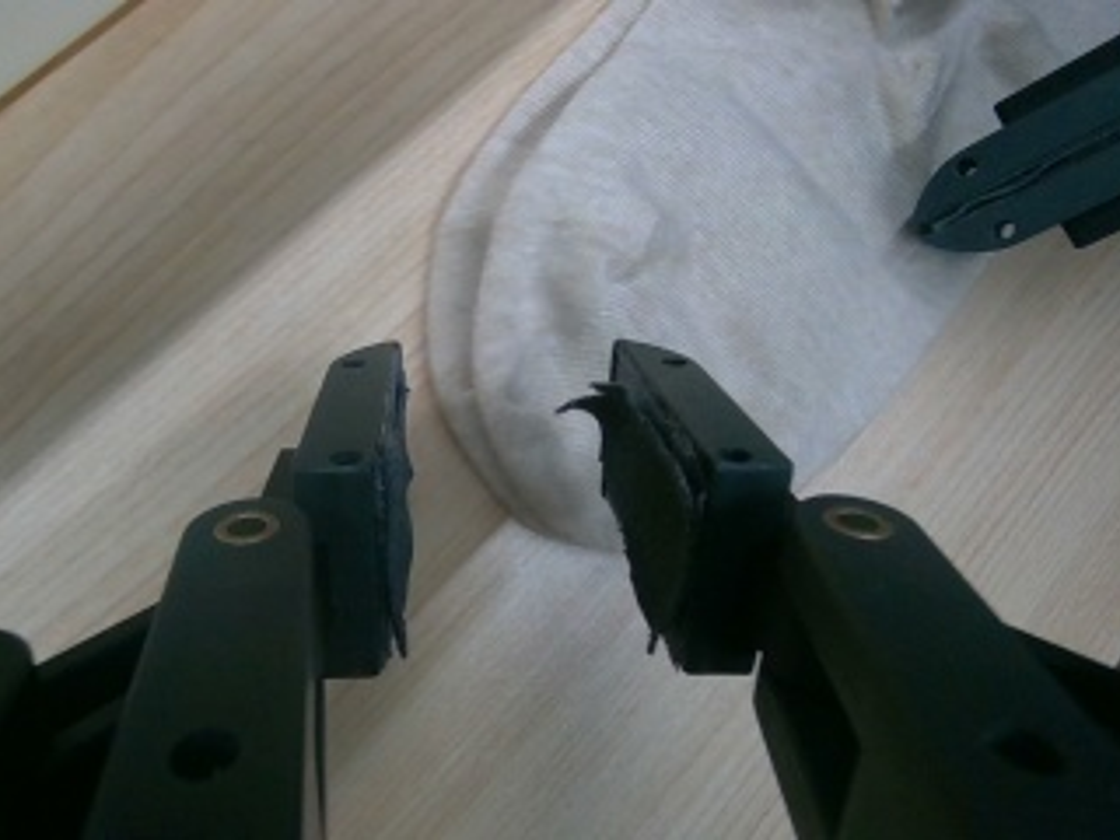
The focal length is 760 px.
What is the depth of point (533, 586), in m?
0.127
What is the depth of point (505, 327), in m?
0.130
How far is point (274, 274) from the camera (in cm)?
12.3
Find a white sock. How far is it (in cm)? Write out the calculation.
Pixel: (698, 173)
Edge pixels: (550, 74), (934, 337)
Size in the image = √((934 - 550)² + (337 - 74)²) = 465 px
Physical size ≈ 9.1 cm
Depth = focal length × physical size / size in the image = 760 × 9.1 / 465 = 14.9 cm
